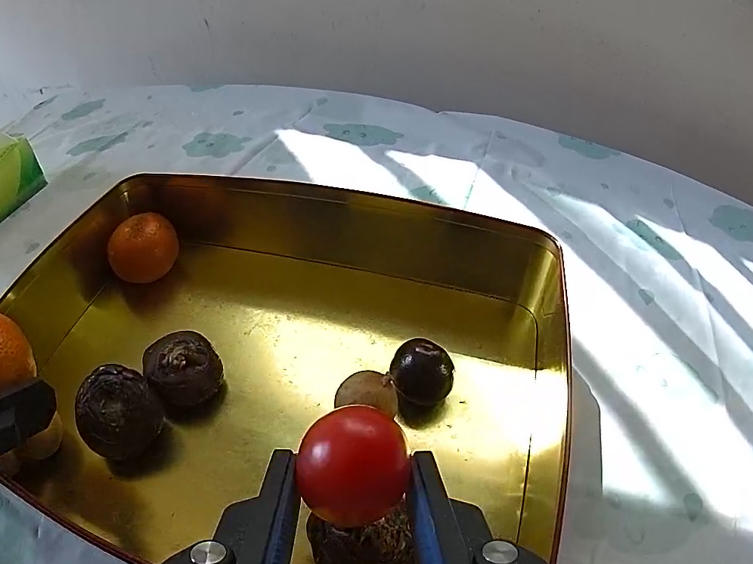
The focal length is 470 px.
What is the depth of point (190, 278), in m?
0.248
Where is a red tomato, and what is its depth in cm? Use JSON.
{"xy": [351, 465], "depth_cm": 10.3}
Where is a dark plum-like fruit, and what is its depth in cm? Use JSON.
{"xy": [422, 369], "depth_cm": 18.1}
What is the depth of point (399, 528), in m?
0.136
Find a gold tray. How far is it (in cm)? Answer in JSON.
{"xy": [305, 285], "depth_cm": 24.1}
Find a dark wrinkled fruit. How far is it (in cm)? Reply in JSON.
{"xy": [120, 414], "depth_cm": 16.4}
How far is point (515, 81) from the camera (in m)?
0.452
